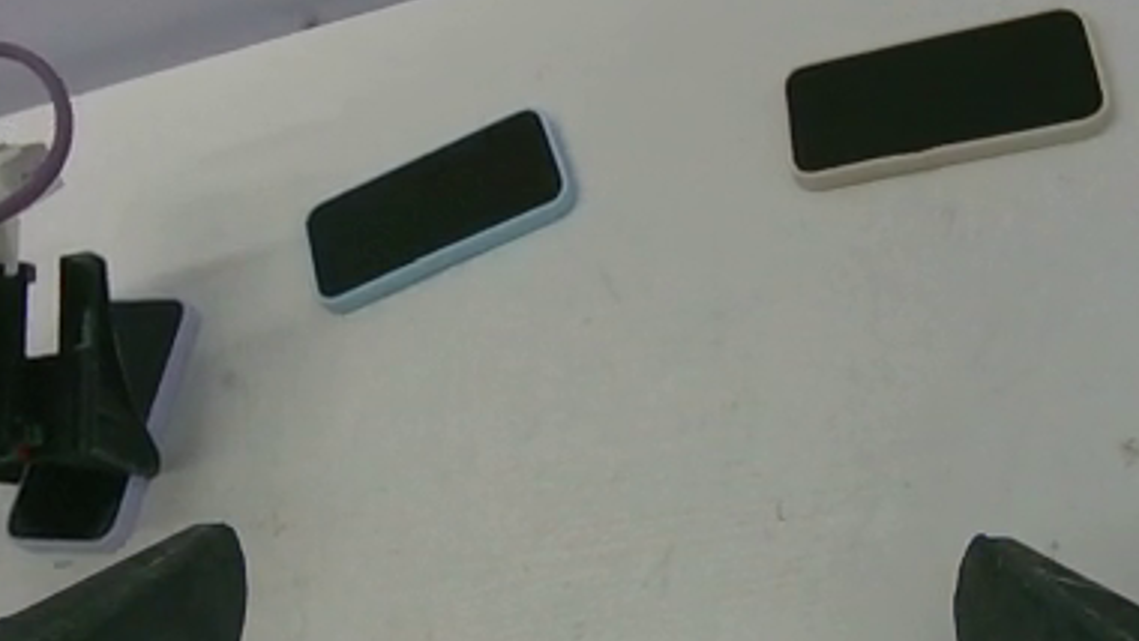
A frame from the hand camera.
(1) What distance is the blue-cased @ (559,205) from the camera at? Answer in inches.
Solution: 24.2 in
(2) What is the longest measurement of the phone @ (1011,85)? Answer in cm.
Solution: 14.6 cm
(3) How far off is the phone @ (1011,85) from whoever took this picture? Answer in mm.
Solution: 560 mm
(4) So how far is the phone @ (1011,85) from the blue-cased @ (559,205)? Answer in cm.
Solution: 23.0 cm
